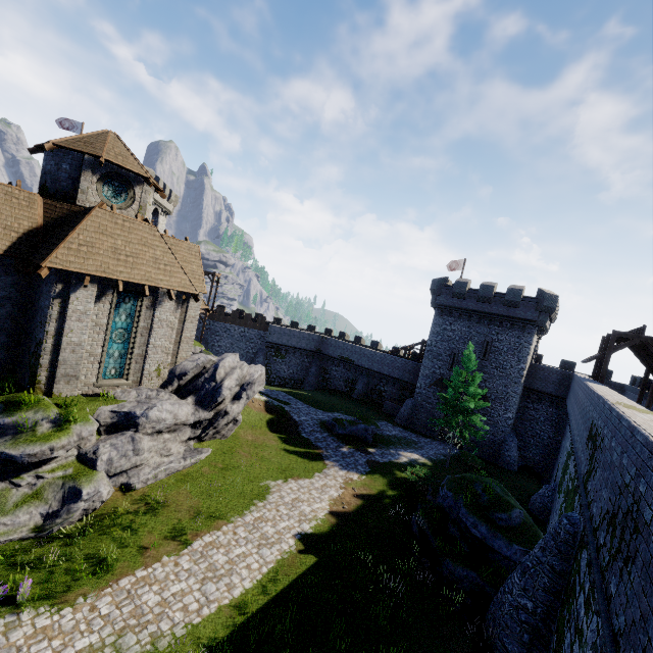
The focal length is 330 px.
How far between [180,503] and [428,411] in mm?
27617

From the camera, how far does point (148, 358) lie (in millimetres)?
17922

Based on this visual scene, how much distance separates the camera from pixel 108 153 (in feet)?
58.2

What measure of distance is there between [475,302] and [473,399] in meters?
11.2

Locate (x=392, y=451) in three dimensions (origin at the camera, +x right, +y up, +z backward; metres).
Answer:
(5.70, -10.83, -28.30)

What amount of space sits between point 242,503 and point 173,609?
20.0ft

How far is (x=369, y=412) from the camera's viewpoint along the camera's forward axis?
3853 cm

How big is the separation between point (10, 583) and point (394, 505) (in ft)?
57.5

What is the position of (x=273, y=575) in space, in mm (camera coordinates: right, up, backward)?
(-2124, -10082, -13195)

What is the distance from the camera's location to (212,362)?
67.4 feet

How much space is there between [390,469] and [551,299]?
21.5 m

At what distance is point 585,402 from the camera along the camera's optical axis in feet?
47.4

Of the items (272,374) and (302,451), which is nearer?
(302,451)

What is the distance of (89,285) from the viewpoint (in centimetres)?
1504

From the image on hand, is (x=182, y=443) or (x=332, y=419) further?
(x=332, y=419)

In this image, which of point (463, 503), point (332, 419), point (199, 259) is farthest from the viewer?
point (332, 419)

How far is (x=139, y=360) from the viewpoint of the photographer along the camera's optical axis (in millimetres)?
17766

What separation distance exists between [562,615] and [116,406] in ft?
63.1

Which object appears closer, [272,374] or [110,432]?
[110,432]

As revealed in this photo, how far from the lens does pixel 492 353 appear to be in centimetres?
3306

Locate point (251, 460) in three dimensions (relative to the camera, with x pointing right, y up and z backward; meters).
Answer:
(-4.80, -8.59, -20.91)

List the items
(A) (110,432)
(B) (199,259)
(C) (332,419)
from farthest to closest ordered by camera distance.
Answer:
(C) (332,419)
(B) (199,259)
(A) (110,432)

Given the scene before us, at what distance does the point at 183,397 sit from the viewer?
19.4 m
